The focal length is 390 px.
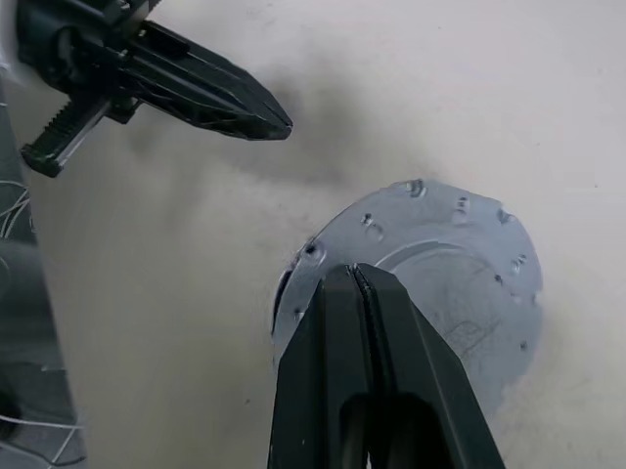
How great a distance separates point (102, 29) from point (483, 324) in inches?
6.66

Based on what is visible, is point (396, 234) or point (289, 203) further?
point (289, 203)

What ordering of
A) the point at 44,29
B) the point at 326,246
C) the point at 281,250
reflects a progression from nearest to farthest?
1. the point at 326,246
2. the point at 44,29
3. the point at 281,250

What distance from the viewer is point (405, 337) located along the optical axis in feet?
0.214

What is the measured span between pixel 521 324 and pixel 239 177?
0.519ft

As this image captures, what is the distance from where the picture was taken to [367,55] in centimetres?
26.7

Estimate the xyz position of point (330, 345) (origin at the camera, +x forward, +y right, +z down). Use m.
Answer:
(0.063, 0.004, 0.018)

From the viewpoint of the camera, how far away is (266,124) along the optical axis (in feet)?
0.535

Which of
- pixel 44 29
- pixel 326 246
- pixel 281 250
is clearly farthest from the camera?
pixel 281 250

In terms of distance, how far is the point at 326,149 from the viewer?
0.228m

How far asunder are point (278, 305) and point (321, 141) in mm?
149

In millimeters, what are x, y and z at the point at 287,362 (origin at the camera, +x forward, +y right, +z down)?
(64, -3, 21)

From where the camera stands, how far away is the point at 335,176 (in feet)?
0.723

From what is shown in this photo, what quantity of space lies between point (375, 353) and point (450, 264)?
58mm

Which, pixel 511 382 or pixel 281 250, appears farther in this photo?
pixel 281 250

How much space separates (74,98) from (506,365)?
0.188 meters

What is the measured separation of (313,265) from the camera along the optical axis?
0.101 meters

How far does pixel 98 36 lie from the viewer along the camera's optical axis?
0.145m

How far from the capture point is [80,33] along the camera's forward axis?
14.3cm

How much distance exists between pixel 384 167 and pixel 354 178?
2.0 centimetres

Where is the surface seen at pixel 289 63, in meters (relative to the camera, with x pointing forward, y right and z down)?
(0.259, -0.013, -0.116)

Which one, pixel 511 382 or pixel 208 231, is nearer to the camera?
pixel 511 382

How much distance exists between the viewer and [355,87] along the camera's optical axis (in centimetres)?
25.3
